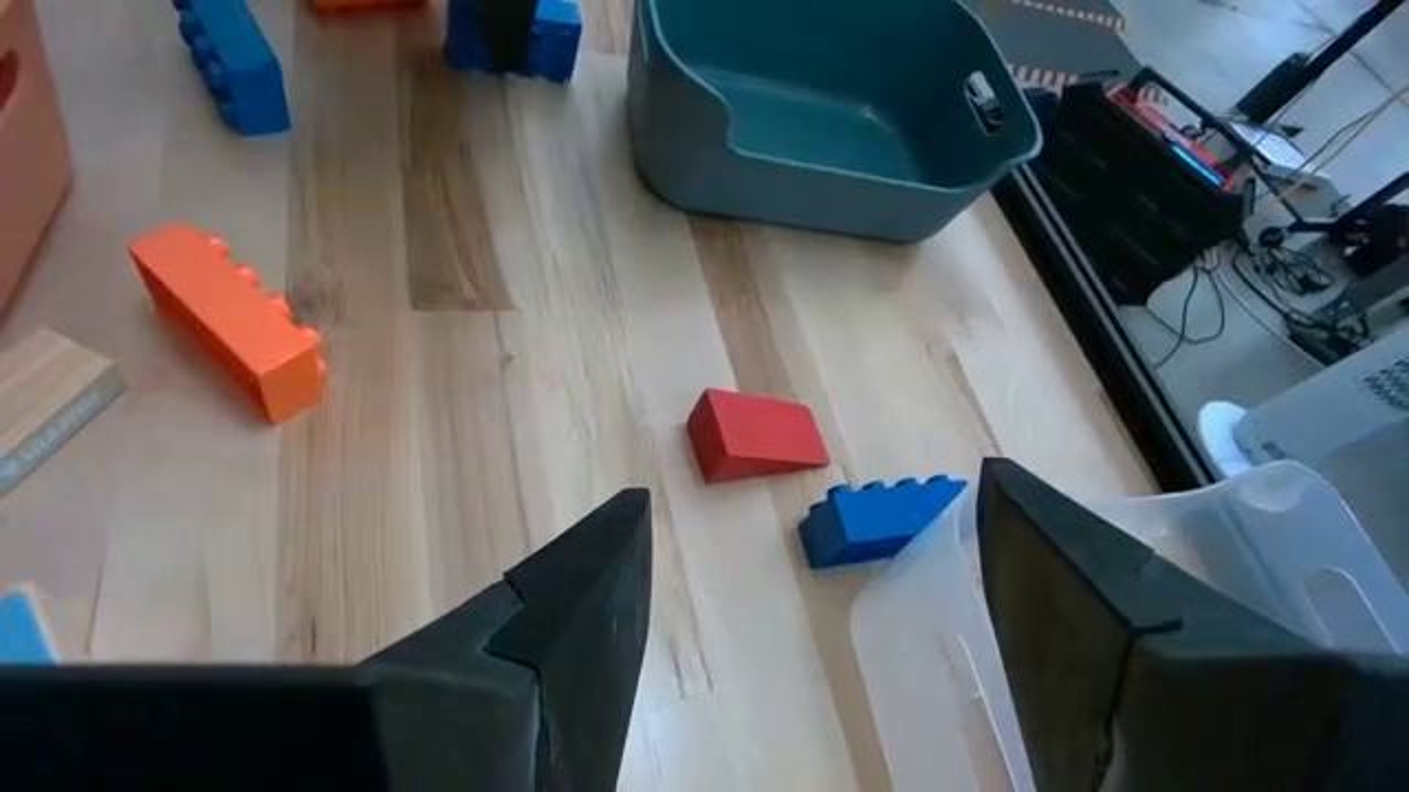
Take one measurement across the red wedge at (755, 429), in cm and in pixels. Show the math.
True span ≈ 3.3 cm
Opposite edges: (751, 395), (762, 476)
Span in pixels = √((762 − 751)² + (476 − 395)²) = 82 px
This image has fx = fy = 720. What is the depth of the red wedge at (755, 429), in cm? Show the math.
Depth = focal length × true span / span in pixels = 720 × 3.3 / 82 = 29.0 cm
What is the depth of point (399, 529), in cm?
23.9
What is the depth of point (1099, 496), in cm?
35.5
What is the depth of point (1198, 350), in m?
2.06
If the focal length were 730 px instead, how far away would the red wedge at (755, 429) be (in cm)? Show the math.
Depth = focal length × true span / span in pixels = 730 × 3.3 / 82 = 29.4 cm
